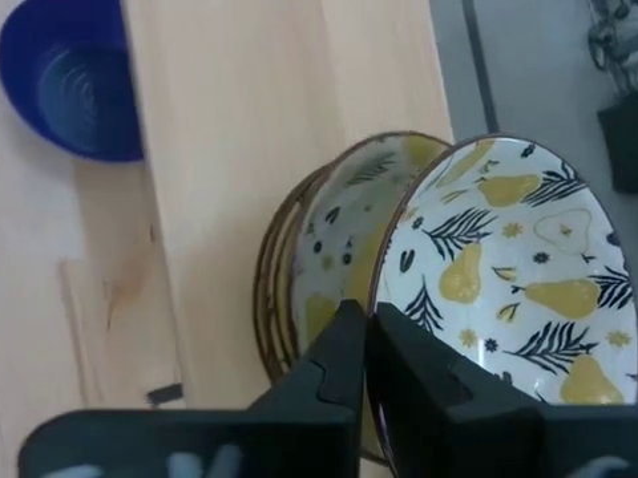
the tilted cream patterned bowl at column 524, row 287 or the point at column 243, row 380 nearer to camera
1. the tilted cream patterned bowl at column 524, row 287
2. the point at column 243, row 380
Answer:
1. the tilted cream patterned bowl at column 524, row 287
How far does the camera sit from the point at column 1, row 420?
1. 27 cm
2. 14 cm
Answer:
1. 27 cm
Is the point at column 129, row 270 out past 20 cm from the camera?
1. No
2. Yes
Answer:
2. Yes
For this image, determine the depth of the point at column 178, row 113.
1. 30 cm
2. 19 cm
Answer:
2. 19 cm
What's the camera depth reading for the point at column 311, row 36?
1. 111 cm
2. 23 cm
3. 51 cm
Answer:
2. 23 cm
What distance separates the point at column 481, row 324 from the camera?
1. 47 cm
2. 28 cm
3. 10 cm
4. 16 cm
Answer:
4. 16 cm
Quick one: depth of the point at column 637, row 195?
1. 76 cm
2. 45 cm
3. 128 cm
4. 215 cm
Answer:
4. 215 cm
